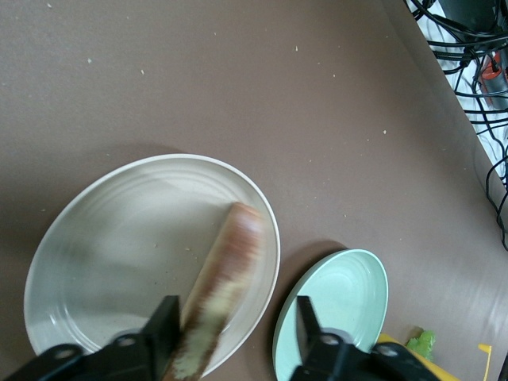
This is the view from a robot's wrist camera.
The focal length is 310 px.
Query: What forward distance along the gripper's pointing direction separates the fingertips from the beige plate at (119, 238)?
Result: 6.7 centimeters
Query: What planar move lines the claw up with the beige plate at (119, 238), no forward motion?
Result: Left by 9.2 centimeters, up by 2.3 centimeters
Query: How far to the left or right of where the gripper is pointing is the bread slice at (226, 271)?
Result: Left by 0.7 centimeters
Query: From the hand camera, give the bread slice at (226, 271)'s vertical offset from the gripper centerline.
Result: Up by 1.7 centimeters
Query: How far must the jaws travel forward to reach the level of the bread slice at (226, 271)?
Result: 1.3 centimeters
